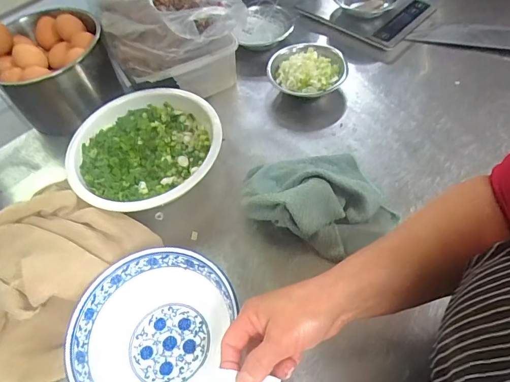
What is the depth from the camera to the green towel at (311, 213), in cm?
51.3
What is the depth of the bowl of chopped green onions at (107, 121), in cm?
59.1
